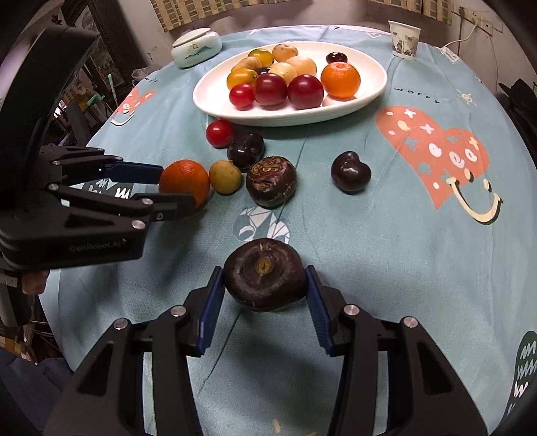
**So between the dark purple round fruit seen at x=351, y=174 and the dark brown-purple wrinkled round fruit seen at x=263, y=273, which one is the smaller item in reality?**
The dark purple round fruit.

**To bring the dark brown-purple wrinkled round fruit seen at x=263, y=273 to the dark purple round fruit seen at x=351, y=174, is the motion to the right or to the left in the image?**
Right.

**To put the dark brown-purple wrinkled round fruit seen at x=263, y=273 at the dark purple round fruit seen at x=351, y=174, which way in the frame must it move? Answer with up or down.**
Up.

